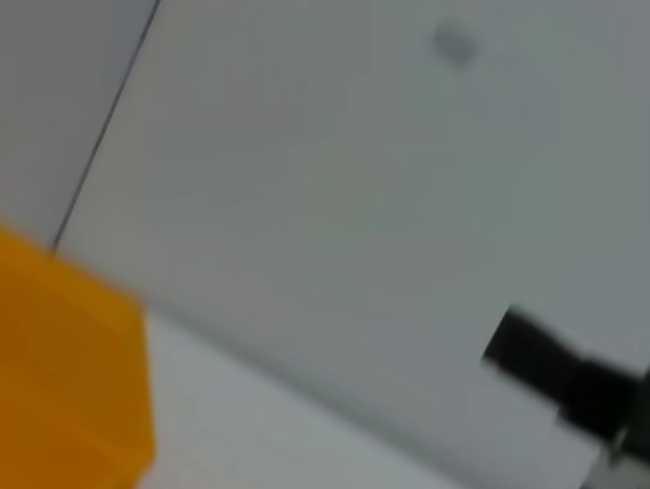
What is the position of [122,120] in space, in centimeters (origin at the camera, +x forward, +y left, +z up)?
(85.5, 14.3, 8.8)

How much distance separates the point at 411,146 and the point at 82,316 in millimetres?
342

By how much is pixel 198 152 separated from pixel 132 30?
95 mm

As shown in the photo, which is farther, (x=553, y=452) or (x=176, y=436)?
(x=553, y=452)

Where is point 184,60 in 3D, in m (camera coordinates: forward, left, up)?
(0.837, 0.097, 0.128)

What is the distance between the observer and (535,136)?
786 millimetres

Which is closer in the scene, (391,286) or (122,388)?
(122,388)

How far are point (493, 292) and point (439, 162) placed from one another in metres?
0.093

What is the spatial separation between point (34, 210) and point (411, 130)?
26.3 cm

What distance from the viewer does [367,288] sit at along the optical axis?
826mm

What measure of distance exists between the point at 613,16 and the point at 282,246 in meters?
0.265

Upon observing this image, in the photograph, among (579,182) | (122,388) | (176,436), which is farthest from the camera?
(579,182)

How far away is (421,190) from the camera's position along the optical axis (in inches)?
31.82

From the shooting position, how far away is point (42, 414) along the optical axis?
0.527 metres

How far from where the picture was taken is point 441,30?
79.2 centimetres

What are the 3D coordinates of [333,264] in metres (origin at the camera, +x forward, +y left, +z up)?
(0.829, -0.006, -0.014)

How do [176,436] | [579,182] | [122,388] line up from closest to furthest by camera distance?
[122,388] < [176,436] < [579,182]

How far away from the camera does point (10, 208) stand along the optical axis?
2.595 ft

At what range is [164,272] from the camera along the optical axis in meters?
0.861

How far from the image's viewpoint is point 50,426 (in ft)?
1.725

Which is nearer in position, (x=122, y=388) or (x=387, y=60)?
(x=122, y=388)

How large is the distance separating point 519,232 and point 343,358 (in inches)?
5.82

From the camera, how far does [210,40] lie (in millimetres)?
831
